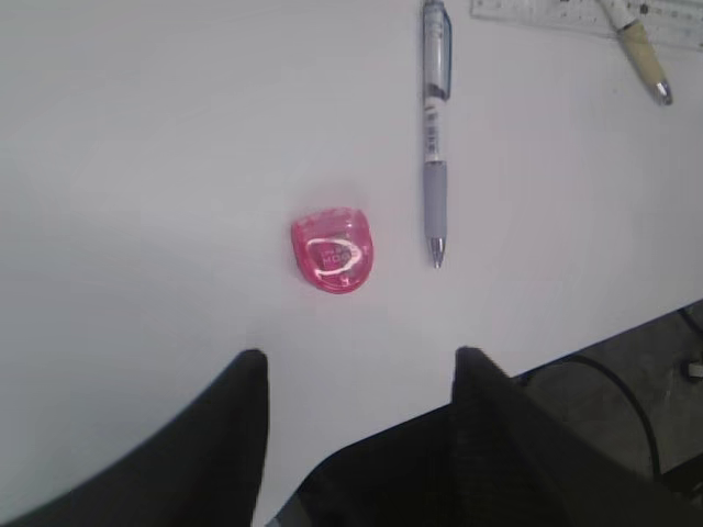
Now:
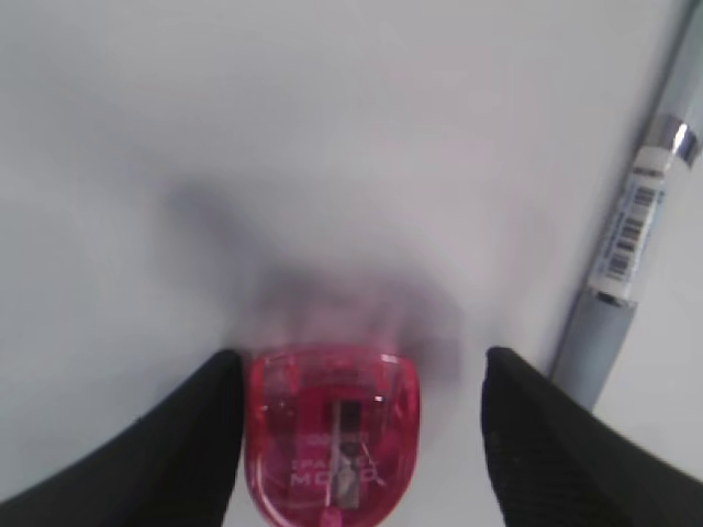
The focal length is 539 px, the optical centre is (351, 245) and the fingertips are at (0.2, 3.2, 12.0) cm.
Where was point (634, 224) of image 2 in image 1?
[431, 129]
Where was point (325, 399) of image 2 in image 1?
[327, 226]
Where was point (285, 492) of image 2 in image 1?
[322, 267]
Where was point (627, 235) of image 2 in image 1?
[431, 134]
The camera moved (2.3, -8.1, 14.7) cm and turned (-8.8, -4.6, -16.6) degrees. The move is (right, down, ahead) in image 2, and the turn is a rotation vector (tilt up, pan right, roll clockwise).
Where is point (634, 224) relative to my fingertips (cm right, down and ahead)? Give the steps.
Match in image 1: (431, 129)
Lens distortion: small
Corrected for the turn = (431, 129) rotated by (8.8, 4.6, 16.6) degrees = (524, 73)
Shift in y = 73 - 224 = -151 px
Pixels from centre = 73 - 245 = -172 px
Depth = (focal length · move down - pixels from centre · move ahead) / shift = (539 · (-8.1) - (-172) · 14.7) / (-151) = (-4365.9 - (-2528.4)) / (-151) = -1837.5 / (-151) = 12.2 cm
Right of the camera = (x - centre x) · depth / focal length = (634 - 351) · 12.2 / 539 = 6.4 cm
Down from the camera = (y - centre y) · depth / focal length = (224 - 245) · 12.2 / 539 = -0.5 cm
Offset = (right, down, depth) - fingertips = (6.4, -0.5, 12.2) - (0.2, 3.2, 12.0) = (6.2, -3.7, 0.2) cm
If I closed now, would that point be between the fingertips? no
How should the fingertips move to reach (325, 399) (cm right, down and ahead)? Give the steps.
Match in image 1: (327, 226)
Lens distortion: small
Corrected for the turn = (327, 226) rotated by (8.8, 4.6, 16.6) degrees = (388, 143)
Shift in y = 143 - 399 = -256 px
Pixels from centre = 143 - 245 = -102 px
Depth = (focal length · move down - pixels from centre · move ahead) / shift = (539 · (-8.1) - (-102) · 14.7) / (-256) = (-4365.9 - (-1499.4)) / (-256) = -2866.5 / (-256) = 11.2 cm
Right of the camera = (x - centre x) · depth / focal length = (325 - 351) · 11.2 / 539 = -0.5 cm
Down from the camera = (y - centre y) · depth / focal length = (399 - 245) · 11.2 / 539 = 3.2 cm
Offset = (right, down, depth) - fingertips = (-0.5, 3.2, 11.2) - (0.2, 3.2, 12.0) = (-0.7, 0.0, -0.8) cm
If I closed now, would that point be between the fingertips? yes
